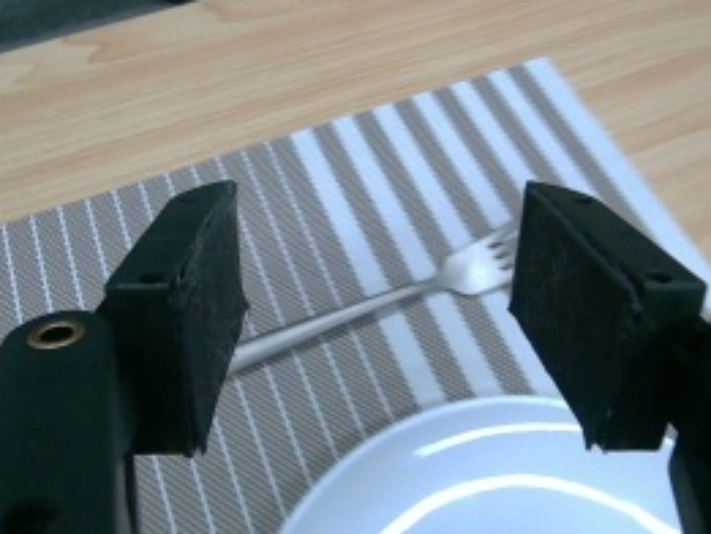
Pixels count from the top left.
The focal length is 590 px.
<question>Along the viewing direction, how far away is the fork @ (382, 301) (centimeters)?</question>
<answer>It's about 25.2 centimeters away.</answer>
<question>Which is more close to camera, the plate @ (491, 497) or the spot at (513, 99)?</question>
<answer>The closer one is the plate @ (491, 497).</answer>
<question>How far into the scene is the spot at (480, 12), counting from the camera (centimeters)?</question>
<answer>About 34.0 centimeters from the camera.</answer>
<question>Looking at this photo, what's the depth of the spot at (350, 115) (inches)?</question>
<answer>Roughly 11.9 inches.</answer>
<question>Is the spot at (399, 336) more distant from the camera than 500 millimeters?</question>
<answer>No</answer>
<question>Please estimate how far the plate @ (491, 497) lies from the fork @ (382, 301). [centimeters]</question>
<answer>I get 8.6 centimeters.</answer>
